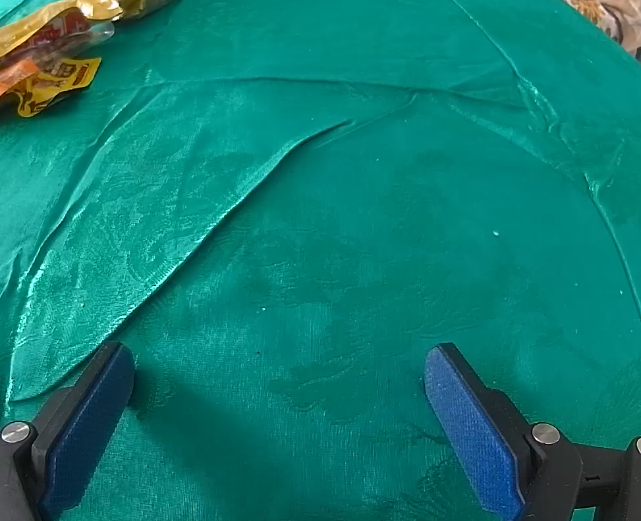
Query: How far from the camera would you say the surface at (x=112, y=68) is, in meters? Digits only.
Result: 0.208
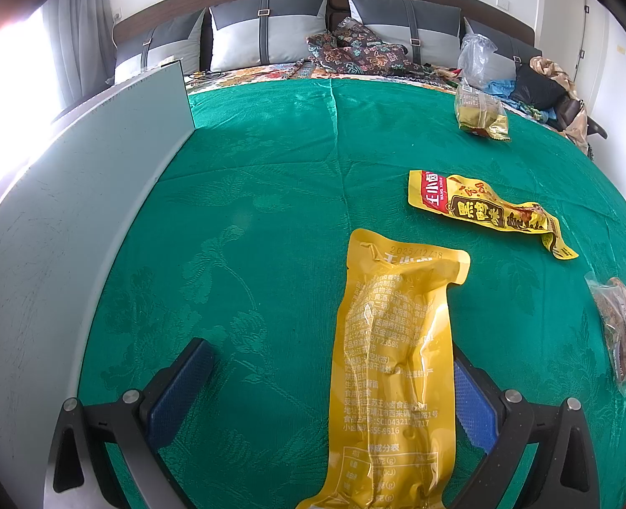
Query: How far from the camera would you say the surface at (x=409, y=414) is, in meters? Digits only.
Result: 0.082
